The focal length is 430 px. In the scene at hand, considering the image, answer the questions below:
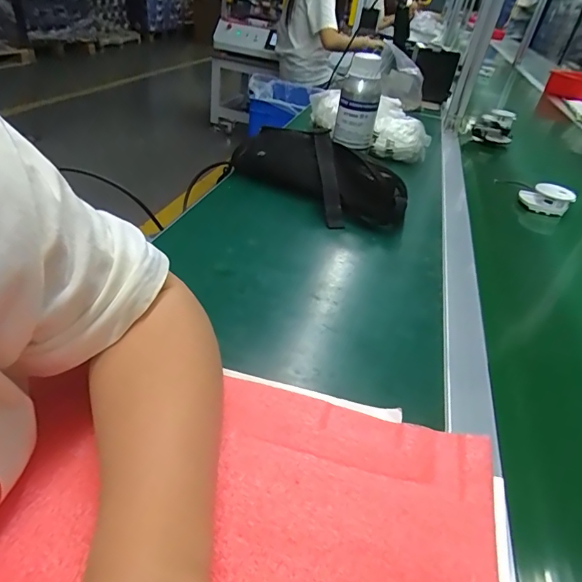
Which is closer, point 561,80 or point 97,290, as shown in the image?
point 97,290

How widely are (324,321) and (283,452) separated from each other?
163 millimetres

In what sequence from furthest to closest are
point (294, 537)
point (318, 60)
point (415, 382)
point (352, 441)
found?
point (318, 60), point (415, 382), point (352, 441), point (294, 537)

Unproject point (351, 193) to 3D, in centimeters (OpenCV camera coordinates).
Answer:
(9.0, -14.5, 64.0)

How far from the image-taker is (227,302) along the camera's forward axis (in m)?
0.434

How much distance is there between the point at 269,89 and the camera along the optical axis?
201.8 cm

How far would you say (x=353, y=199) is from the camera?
635 mm

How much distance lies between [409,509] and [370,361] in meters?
0.145

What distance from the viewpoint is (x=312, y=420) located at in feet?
1.033

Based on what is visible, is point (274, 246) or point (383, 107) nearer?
point (274, 246)

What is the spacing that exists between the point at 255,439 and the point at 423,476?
11.5 centimetres

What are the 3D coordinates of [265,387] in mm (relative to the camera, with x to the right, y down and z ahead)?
(-20, 76, 337)

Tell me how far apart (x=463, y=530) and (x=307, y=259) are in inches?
13.28

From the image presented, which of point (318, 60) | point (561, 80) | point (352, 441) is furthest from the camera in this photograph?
point (318, 60)

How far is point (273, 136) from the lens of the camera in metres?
0.677

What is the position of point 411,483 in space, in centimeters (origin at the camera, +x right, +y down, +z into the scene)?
(7.8, 12.6, 28.0)

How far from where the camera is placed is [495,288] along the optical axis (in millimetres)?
836

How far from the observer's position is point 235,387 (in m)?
0.334

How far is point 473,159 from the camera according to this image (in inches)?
42.82

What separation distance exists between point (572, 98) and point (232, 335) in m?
1.888

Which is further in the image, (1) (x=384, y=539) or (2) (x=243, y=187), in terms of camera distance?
(2) (x=243, y=187)

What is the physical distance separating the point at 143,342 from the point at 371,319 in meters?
0.242

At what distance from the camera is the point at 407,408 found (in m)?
0.344
